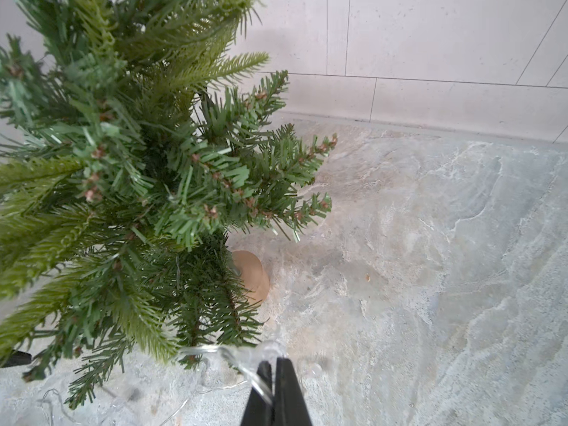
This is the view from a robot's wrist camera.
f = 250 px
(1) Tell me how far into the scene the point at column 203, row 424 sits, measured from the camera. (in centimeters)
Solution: 30 cm.
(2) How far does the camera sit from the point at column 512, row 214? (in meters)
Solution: 0.38 m or so.
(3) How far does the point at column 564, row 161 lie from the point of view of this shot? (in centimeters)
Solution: The depth is 42 cm.
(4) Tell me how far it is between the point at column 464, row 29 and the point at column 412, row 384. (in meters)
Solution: I get 0.48 m.
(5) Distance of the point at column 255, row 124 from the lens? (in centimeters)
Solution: Estimated at 16 cm.
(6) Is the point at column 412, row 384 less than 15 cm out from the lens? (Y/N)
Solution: N
